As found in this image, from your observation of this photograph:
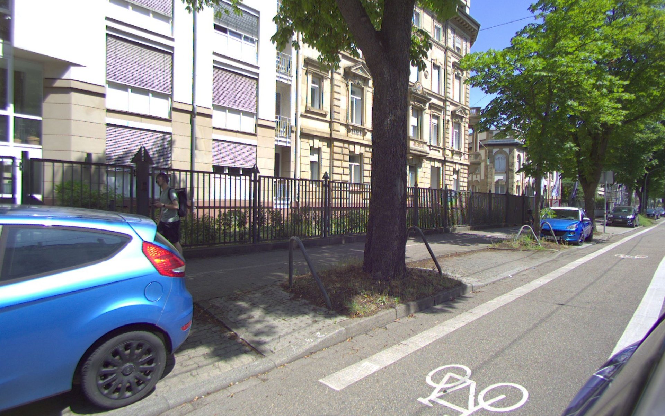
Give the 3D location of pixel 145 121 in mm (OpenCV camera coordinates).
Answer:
(-6638, -2887, 12538)

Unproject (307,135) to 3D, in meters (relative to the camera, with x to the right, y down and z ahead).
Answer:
(-1.09, -3.39, 17.74)

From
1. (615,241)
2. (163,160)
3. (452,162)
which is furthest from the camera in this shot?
(452,162)

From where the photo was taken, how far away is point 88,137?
37.2ft

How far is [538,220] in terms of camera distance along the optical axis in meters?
12.4

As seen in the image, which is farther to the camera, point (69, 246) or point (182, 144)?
point (182, 144)

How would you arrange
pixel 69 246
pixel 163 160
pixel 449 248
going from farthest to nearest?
pixel 163 160 → pixel 449 248 → pixel 69 246

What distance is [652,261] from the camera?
9139mm

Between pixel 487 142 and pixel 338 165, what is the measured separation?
26.7m

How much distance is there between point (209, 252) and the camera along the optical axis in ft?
26.4

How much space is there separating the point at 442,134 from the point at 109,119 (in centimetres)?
2253

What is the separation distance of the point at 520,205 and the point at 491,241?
12.0 metres

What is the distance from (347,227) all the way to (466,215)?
8.54 metres

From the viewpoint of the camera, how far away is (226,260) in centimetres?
755

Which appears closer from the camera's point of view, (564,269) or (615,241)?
(564,269)

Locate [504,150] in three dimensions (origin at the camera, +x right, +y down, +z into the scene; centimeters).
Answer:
(1977, -573, 3846)

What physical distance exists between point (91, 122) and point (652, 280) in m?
15.6

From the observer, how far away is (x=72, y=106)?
1105cm

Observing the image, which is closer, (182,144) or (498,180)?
(182,144)

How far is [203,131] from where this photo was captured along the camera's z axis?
1397 cm

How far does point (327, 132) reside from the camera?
18.5 meters

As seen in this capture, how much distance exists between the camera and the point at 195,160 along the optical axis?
1381cm

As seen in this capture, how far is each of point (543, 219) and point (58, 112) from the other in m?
16.7
